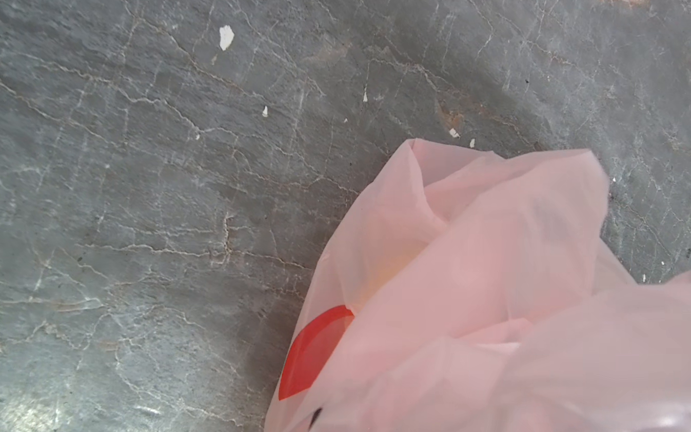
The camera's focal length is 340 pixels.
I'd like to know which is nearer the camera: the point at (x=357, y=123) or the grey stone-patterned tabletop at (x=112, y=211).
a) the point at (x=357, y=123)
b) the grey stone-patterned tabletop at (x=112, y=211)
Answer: b
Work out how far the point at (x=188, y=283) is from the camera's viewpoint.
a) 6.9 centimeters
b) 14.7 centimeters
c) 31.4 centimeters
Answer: b
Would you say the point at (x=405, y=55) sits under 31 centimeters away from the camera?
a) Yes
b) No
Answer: a
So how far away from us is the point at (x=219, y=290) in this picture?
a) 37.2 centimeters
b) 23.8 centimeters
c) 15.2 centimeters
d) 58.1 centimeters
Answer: c
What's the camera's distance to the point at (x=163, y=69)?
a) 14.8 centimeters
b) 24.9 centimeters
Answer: a
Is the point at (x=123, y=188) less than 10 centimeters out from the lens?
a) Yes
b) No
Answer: b
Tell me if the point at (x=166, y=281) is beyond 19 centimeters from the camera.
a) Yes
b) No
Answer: b
